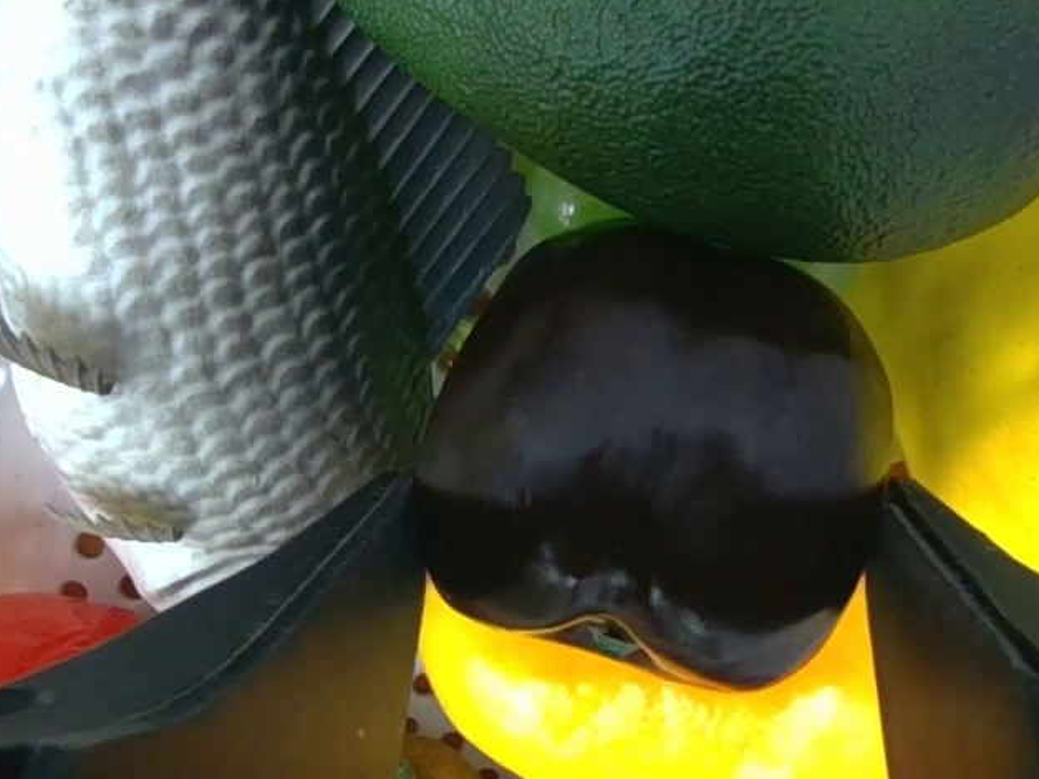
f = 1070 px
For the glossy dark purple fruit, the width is 2 inches.
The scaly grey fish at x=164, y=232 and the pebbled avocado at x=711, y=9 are 3 inches apart.
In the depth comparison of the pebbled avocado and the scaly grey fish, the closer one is the pebbled avocado.
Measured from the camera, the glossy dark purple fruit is 5 inches away.
